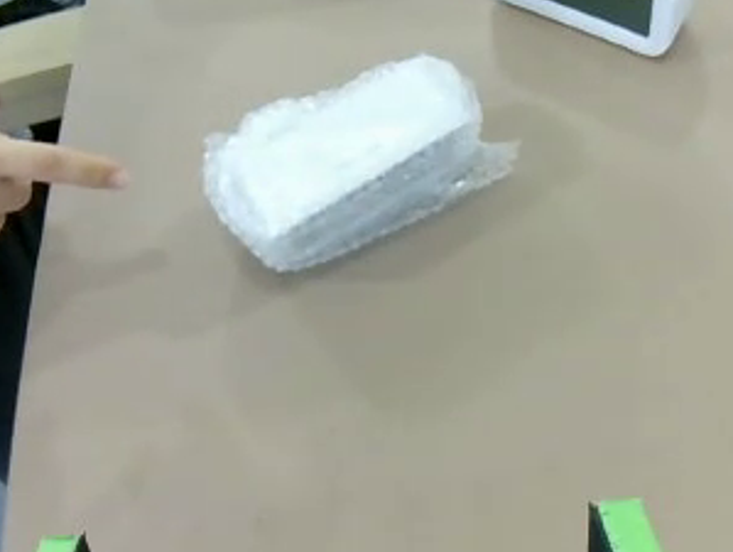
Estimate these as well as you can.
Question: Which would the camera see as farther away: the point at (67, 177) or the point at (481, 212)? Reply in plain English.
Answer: The point at (481, 212) is the farther one.

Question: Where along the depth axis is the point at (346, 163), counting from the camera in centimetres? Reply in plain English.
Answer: I'd estimate 47.2 centimeters.

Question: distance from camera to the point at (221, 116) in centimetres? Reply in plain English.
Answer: I'd estimate 60.5 centimeters.

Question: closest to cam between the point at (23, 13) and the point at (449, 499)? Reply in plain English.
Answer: The point at (449, 499) is closer to the camera.

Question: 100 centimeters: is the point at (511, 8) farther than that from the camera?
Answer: No.

